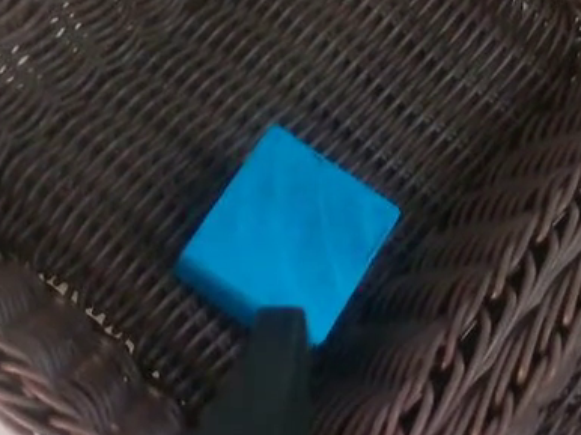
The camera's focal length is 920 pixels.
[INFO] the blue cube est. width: 1.9 inches
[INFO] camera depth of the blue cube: 10.9 inches
